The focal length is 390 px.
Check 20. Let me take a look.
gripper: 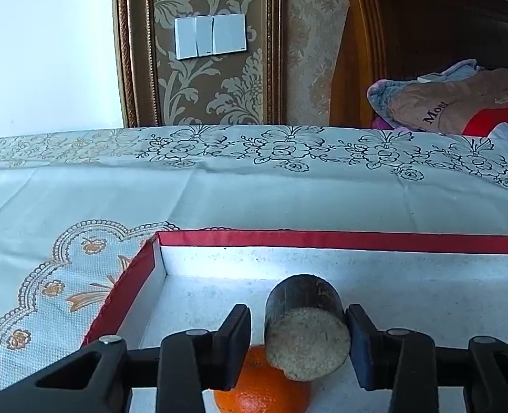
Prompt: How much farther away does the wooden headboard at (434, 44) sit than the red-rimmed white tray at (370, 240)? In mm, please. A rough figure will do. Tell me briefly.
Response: Close to 971 millimeters.

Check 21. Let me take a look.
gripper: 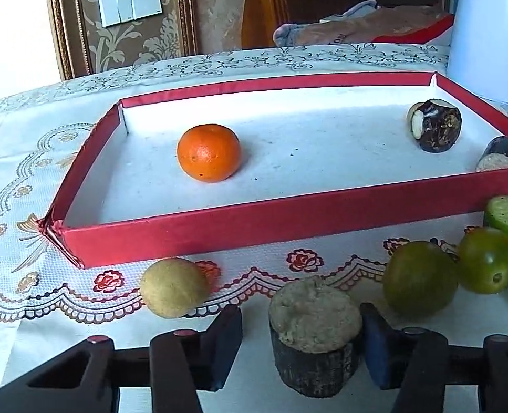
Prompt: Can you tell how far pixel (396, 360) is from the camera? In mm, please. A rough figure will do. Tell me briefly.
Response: 92 millimeters.

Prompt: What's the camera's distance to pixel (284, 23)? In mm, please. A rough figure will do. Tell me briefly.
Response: 1163 millimeters, roughly.

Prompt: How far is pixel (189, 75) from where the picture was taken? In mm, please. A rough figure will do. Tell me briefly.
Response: Maybe 515 millimeters.

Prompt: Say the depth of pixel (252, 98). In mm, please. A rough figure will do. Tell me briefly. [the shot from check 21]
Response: Around 356 millimeters.

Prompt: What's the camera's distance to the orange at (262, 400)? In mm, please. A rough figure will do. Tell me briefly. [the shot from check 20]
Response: Its depth is about 147 millimeters.

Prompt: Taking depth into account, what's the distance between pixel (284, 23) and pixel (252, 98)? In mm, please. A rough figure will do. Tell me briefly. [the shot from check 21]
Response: ~947 millimeters

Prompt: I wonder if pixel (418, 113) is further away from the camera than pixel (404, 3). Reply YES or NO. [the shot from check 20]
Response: NO.

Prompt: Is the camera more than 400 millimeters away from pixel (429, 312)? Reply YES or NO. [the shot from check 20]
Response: NO.

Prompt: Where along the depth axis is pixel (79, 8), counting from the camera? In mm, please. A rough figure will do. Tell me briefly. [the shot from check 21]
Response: 763 millimeters from the camera.

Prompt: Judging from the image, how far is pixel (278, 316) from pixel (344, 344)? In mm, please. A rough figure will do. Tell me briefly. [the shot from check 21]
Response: roughly 26 millimeters

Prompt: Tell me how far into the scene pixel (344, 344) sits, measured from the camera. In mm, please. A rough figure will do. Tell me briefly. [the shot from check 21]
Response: 120 millimeters or so.

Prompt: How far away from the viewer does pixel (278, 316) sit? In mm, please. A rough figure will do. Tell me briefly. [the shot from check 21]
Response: It's 134 millimeters away.

